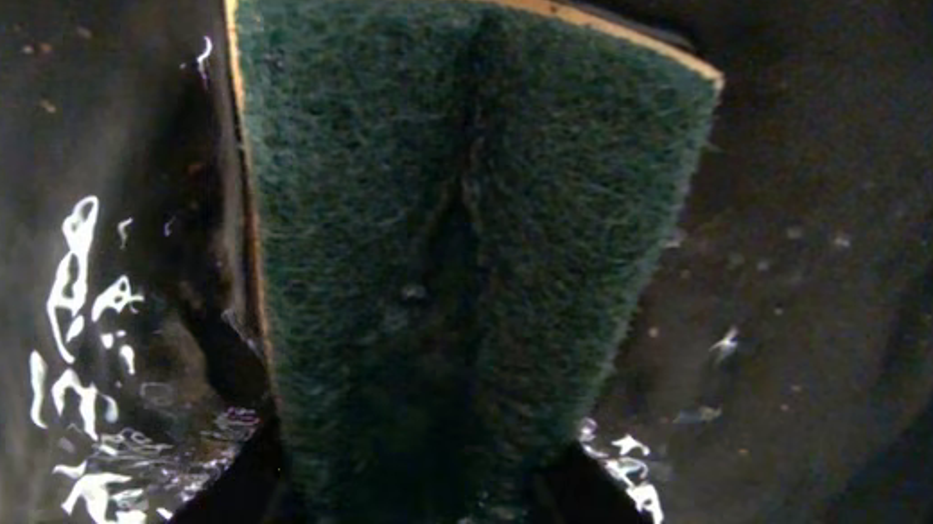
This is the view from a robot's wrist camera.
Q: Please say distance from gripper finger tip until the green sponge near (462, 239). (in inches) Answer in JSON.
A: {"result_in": 1.5}
